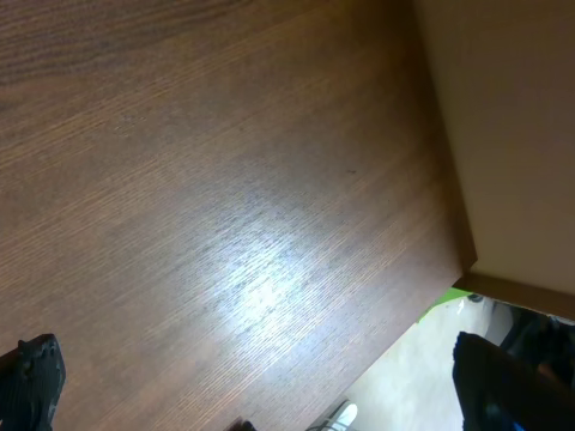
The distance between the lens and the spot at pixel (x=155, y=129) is 275mm.
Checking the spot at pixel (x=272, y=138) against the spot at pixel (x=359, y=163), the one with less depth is the spot at pixel (x=272, y=138).
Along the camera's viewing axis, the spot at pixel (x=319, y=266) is 379mm out.
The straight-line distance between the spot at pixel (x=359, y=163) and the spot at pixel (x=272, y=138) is 104mm.
